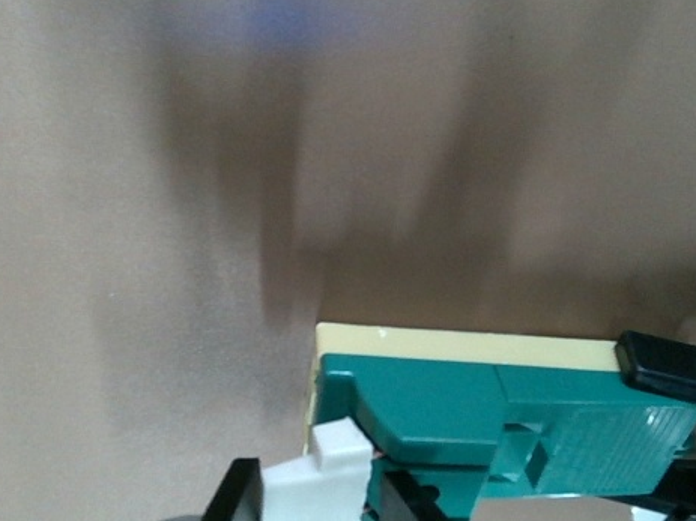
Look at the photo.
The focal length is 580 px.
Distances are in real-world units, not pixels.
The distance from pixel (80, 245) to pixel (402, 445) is 0.10 meters.
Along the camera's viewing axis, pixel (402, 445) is 0.14 meters out.
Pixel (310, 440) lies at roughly 0.16 meters from the camera.
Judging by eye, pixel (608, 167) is 0.16 meters from the camera.
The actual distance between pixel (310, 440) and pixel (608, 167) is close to 0.11 meters.
